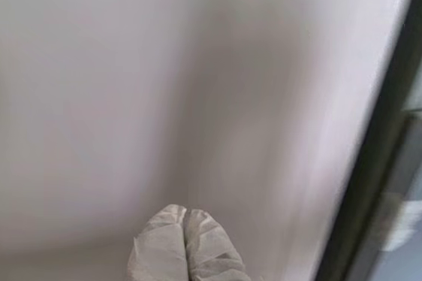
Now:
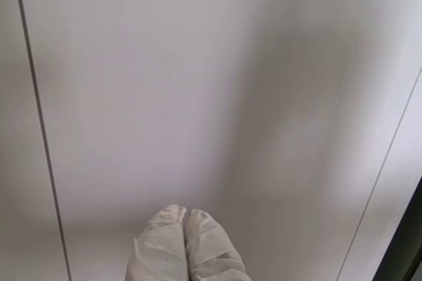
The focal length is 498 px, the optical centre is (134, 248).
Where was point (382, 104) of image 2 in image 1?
[301, 113]
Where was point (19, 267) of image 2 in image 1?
out of view
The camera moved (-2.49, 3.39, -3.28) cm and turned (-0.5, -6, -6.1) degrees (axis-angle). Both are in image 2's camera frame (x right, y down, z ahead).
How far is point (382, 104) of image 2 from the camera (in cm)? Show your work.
In image 1: (301, 113)
Lens distortion: small
With the camera's turn undone = (301, 113) rotated by (0.5, 6, 6.1) degrees = (376, 125)
Disparity in y = 125 − 104 = 21 px
Pixels from centre = 125 − 248 = -123 px
Depth = (focal length × move down − pixels from centre × move ahead) / disparity = (498 × 3.39 − (-123) × (-3.28)) / 21 = (1688.22 − 403.44) / 21 = 1284.78 / 21 = 61.2 cm
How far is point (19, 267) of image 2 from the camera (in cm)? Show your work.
In image 1: out of view, so can't triangulate
Depth by eye ≈ 77.5 cm
